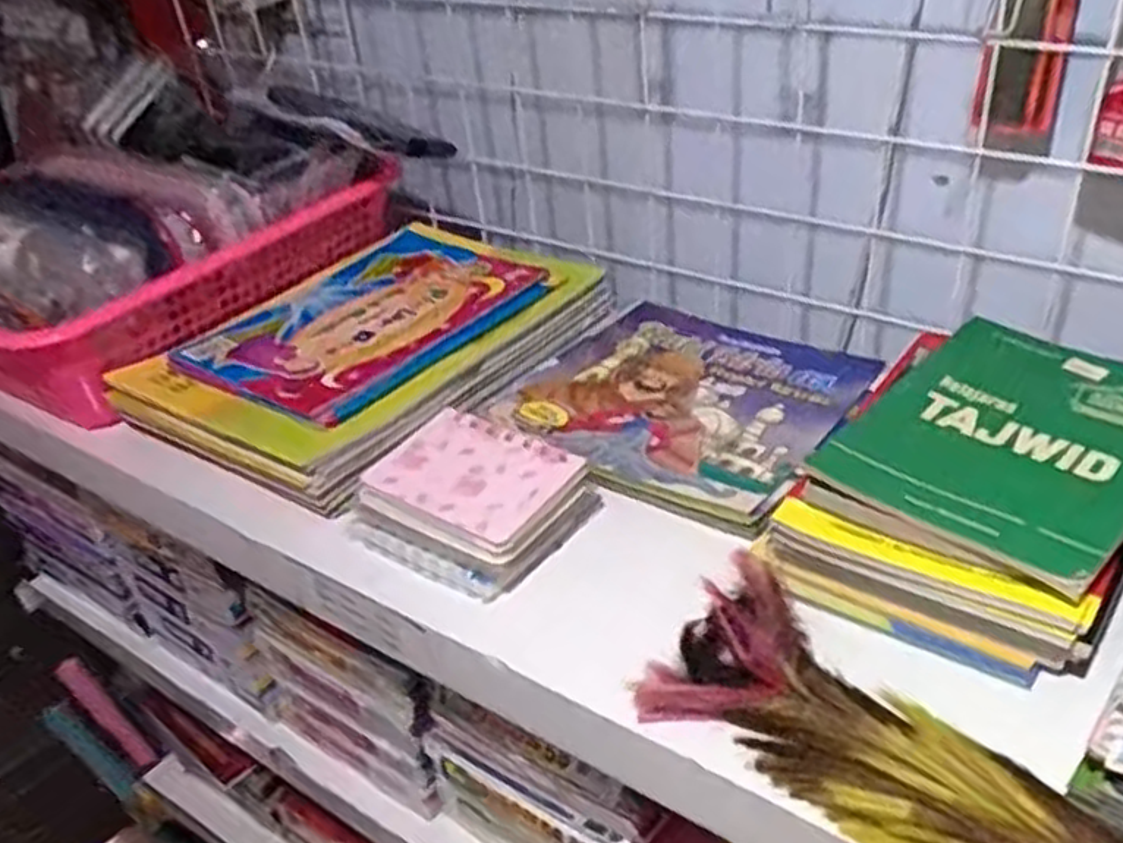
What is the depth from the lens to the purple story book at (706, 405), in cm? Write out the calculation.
Edge pixels: (482, 413), (882, 364)
Physical span across the line of sight ≈ 26.1 cm
Apparent span = √((882 − 482)² + (413 − 364)²) = 403 px
Focal length ≈ 990 px
Distance = focal length × physical span / apparent span = 990 × 26.1 / 403 = 64.1 cm
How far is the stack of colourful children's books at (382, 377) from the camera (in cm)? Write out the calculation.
Edge pixels: (195, 455), (589, 264)
Physical span across the line of sight ≈ 31.3 cm
Apparent span = √((589 − 195)² + (455 − 264)²) = 438 px
Distance = focal length × physical span / apparent span = 990 × 31.3 / 438 = 70.7 cm
